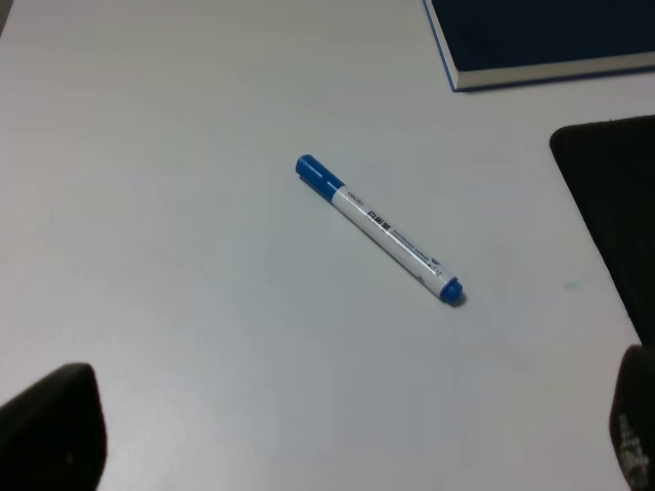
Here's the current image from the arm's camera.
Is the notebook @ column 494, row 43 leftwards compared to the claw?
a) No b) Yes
a) No
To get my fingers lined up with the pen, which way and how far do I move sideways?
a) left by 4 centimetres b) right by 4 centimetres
b) right by 4 centimetres
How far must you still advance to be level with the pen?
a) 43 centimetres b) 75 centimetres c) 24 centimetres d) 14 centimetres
c) 24 centimetres
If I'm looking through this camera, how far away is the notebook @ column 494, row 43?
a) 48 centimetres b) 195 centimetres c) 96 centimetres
a) 48 centimetres
